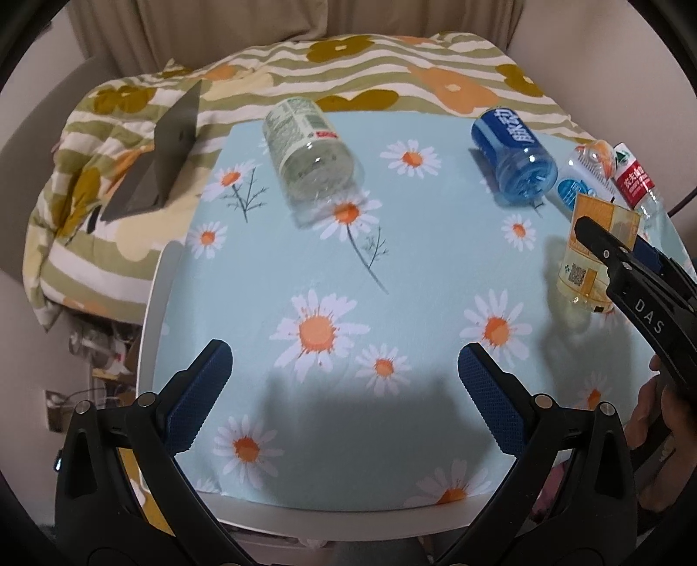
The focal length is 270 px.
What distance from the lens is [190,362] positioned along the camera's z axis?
16.8 cm

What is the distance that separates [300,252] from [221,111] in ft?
2.256

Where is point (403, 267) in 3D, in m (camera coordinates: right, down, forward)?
(0.043, 0.001, 0.201)

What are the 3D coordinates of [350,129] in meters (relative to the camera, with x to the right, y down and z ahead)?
(0.004, -0.154, 0.276)

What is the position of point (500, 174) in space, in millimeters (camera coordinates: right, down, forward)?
(138, -82, 204)

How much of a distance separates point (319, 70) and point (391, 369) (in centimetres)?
91.8

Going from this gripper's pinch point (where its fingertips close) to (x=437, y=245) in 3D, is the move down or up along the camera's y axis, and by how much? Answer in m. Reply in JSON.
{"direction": "up", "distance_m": 0.051}

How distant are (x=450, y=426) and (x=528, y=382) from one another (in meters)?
0.070

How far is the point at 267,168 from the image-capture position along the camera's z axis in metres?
0.253

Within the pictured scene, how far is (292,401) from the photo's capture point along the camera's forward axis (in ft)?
0.525

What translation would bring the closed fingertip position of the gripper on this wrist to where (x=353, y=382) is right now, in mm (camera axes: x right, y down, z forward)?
(5, 42, 34)

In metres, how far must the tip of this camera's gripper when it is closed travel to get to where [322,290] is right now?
0.069

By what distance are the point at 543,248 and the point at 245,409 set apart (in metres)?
0.282

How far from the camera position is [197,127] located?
0.622m

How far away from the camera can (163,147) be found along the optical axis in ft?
1.324

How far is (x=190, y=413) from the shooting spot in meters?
0.066

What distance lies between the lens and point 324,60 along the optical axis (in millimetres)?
757

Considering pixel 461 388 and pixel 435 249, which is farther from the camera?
pixel 435 249

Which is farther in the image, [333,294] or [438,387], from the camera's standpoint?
[333,294]

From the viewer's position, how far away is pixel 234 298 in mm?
193

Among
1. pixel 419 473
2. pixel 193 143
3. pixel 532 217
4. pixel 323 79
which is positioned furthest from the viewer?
pixel 323 79

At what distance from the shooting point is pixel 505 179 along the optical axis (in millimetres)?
199

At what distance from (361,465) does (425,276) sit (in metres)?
0.143

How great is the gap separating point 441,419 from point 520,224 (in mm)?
186

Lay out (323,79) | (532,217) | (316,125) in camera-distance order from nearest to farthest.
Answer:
(316,125)
(532,217)
(323,79)

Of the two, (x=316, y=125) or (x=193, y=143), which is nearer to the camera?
(x=316, y=125)

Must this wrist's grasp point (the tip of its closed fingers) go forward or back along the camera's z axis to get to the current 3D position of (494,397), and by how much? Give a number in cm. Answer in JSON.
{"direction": "back", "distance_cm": 5.6}
